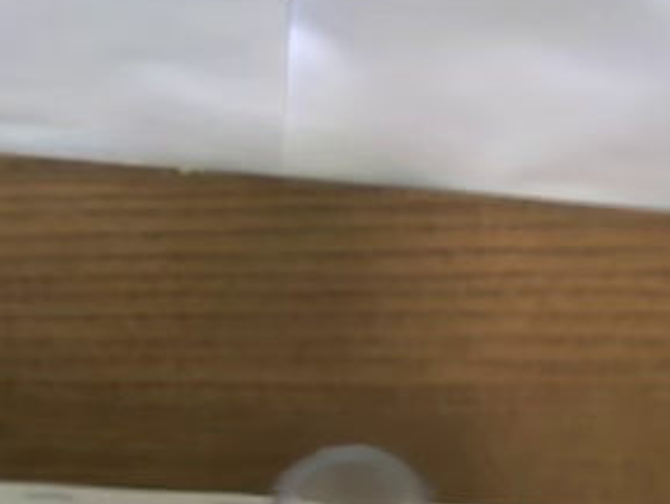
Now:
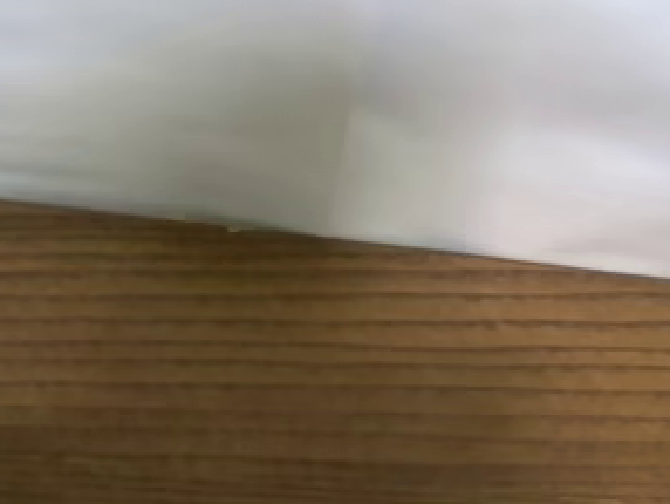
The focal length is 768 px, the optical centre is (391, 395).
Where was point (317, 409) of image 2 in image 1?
[271, 336]
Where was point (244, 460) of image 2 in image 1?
[197, 386]
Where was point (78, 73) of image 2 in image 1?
[16, 0]
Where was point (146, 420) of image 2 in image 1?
[97, 350]
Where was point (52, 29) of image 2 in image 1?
out of view
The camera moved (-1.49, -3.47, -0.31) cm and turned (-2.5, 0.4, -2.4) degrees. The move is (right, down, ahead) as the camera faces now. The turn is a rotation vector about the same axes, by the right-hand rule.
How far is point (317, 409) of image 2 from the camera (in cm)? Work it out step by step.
Same point in image 1: (271, 336)
Lens distortion: small
Corrected for the turn = (271, 336) rotated by (2.5, -0.4, 2.4) degrees = (268, 297)
Disparity in y = 297 − 409 = -112 px
Pixels from centre = 297 − 395 = -98 px
Depth = (focal length × move down − pixels from centre × move ahead) / disparity = (768 × (-3.47) − (-98) × (-0.31)) / (-112) = (-2664.96 − 30.38) / (-112) = -2695.34 / (-112) = 24.1 cm
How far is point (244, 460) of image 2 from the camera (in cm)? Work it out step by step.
Same point in image 1: (197, 386)
Lens distortion: small
Corrected for the turn = (197, 386) rotated by (2.5, -0.4, 2.4) degrees = (192, 344)
Disparity in y = 344 − 460 = -116 px
Pixels from centre = 344 − 395 = -51 px
Depth = (focal length × move down − pixels from centre × move ahead) / disparity = (768 × (-3.47) − (-51) × (-0.31)) / (-116) = (-2664.96 − 15.81) / (-116) = -2680.77 / (-116) = 23.1 cm
